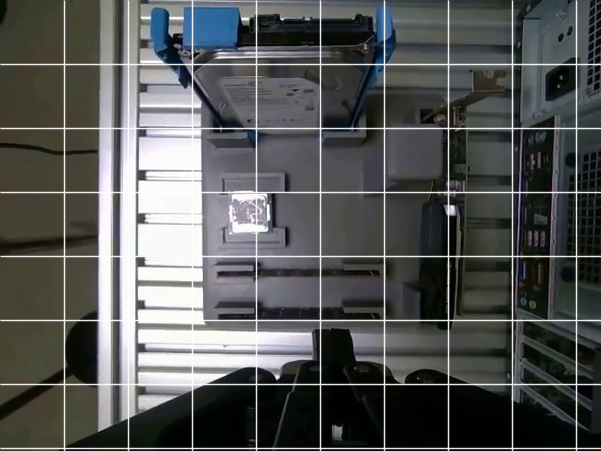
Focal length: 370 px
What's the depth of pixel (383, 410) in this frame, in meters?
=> 0.089m
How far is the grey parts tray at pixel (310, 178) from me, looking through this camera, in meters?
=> 0.326m
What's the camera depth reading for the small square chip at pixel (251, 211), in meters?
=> 0.317m
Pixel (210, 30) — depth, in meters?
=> 0.175m
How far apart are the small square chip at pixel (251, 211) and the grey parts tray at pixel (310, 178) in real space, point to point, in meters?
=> 0.060m
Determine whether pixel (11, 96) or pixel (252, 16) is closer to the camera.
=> pixel (252, 16)
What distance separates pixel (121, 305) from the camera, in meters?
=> 0.339m
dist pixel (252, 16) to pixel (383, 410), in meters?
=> 0.344m
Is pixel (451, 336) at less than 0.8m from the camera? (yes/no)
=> yes
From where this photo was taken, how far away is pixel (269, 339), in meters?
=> 0.339m
